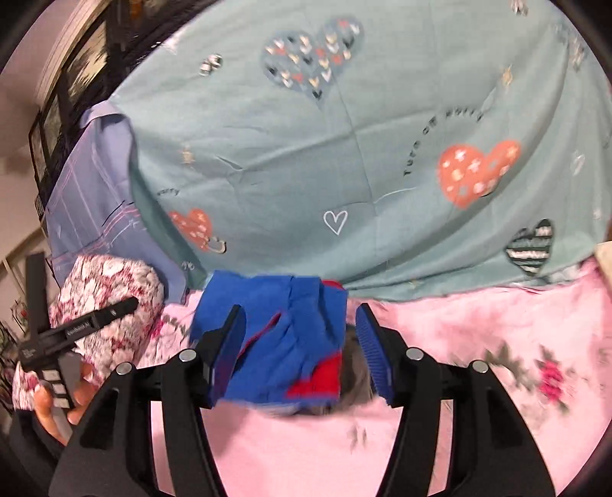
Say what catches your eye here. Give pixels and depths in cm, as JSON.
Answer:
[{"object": "pants", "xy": [275, 344], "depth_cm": 22.7}]

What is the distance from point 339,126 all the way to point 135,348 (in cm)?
70.8

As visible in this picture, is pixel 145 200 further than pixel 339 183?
Yes

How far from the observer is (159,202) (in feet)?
1.65

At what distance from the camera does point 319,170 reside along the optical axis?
36.8 cm

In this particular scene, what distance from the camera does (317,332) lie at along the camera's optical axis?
0.22 metres

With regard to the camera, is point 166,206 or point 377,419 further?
point 166,206

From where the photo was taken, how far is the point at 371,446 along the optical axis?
23.1 cm

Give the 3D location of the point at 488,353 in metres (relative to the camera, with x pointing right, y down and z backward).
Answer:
(0.304, 0.169, -0.268)

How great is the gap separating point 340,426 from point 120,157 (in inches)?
28.11

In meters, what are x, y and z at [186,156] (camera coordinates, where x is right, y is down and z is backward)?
(-0.236, -0.187, -0.407)

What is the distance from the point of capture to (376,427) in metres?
0.25

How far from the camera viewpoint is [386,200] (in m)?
0.37

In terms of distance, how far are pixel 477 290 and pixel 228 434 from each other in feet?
1.71

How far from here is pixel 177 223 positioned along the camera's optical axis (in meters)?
0.53

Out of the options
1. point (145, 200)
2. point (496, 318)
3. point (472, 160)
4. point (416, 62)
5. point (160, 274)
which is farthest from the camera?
point (160, 274)

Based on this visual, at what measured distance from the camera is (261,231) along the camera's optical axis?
1.524 ft

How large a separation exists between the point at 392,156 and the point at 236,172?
272mm
